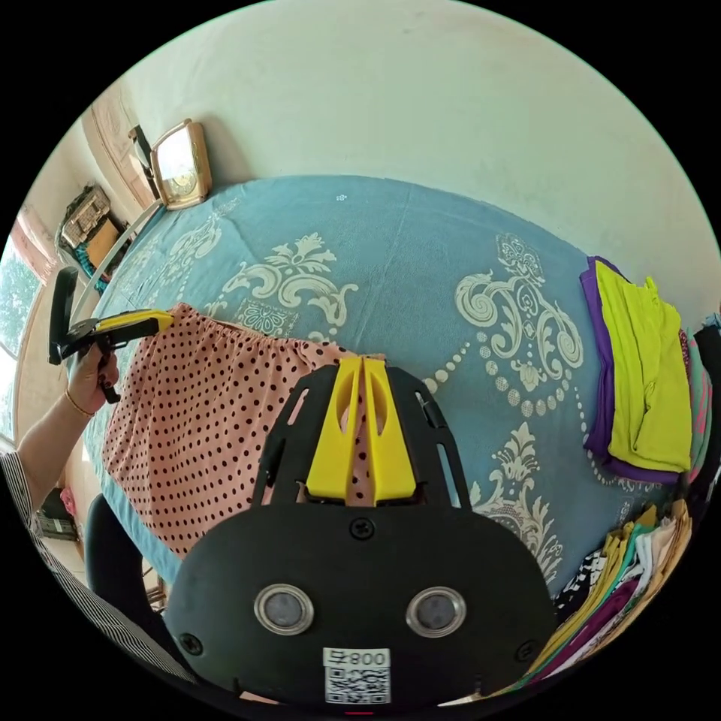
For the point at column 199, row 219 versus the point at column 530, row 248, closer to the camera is the point at column 530, row 248.
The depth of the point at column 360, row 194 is 47 cm.
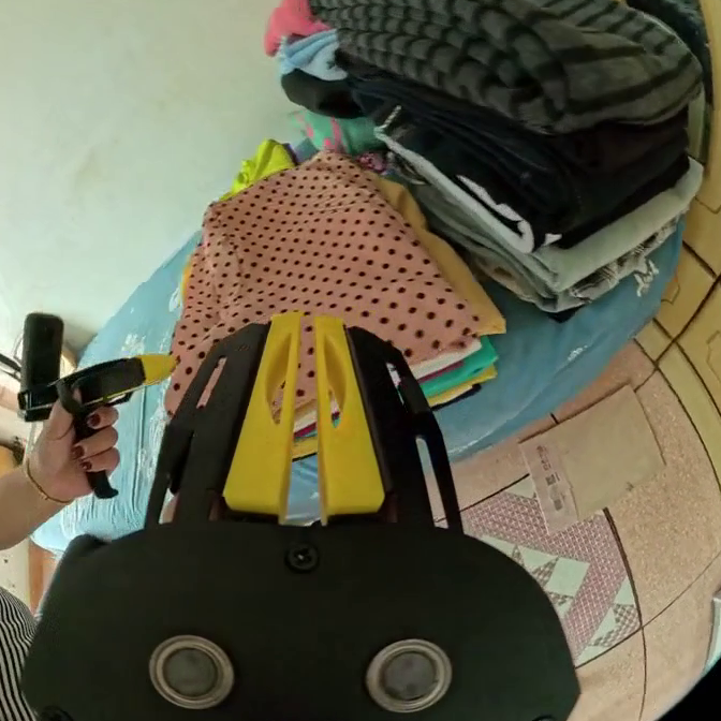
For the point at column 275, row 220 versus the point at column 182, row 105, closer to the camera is the point at column 275, row 220.
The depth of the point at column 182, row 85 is 70 cm.
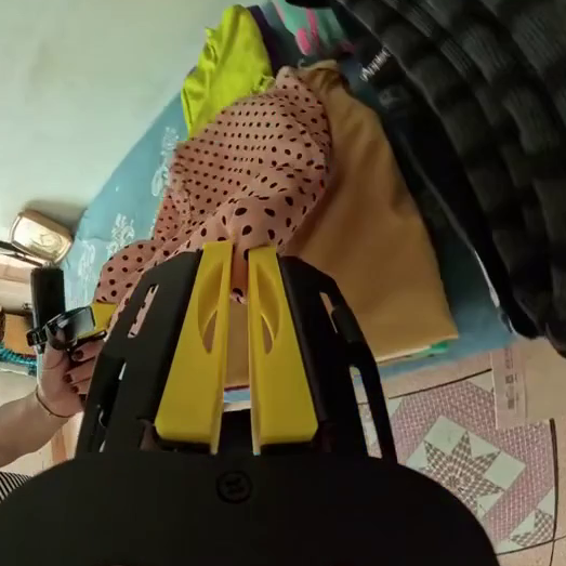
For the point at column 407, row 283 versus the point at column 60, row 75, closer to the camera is the point at column 407, row 283.
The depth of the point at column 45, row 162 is 125 cm.
